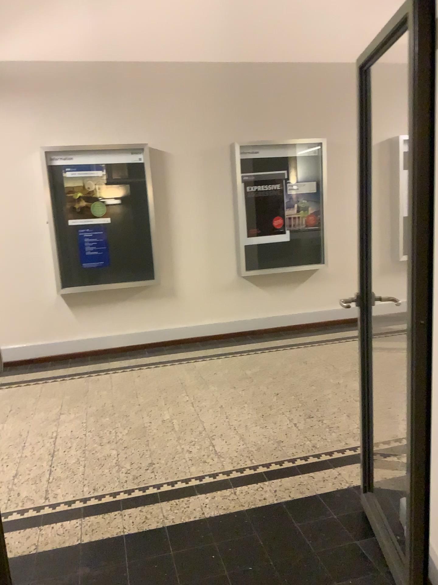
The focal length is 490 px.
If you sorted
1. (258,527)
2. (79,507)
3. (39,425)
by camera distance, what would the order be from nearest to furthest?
(258,527) → (79,507) → (39,425)

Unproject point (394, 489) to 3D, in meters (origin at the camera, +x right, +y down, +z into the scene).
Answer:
(0.87, 1.00, 2.39)

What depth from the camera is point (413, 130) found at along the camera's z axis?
1.48 meters

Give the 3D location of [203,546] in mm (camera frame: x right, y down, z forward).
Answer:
(-68, 1170, 2188)

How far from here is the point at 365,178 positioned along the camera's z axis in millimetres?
2131

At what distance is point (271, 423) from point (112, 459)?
3.65 ft

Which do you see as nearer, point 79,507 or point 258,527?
point 258,527

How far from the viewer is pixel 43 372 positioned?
4727mm

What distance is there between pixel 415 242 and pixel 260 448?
77.4 inches

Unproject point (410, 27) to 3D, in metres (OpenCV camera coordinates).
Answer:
(0.59, -0.79, 1.49)

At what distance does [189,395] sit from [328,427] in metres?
1.21

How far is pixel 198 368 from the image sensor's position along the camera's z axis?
4652 mm

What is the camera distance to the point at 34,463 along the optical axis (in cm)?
299

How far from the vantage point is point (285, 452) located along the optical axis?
2975mm

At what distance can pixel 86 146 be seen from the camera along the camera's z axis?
4.99 m

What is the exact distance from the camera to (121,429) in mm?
3408

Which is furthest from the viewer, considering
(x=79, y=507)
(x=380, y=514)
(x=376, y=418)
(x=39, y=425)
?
(x=39, y=425)

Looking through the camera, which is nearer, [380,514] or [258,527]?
[380,514]

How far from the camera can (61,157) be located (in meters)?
4.99

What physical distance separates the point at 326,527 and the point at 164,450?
1.18 metres

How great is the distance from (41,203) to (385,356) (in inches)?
141

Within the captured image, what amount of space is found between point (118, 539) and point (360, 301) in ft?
5.20
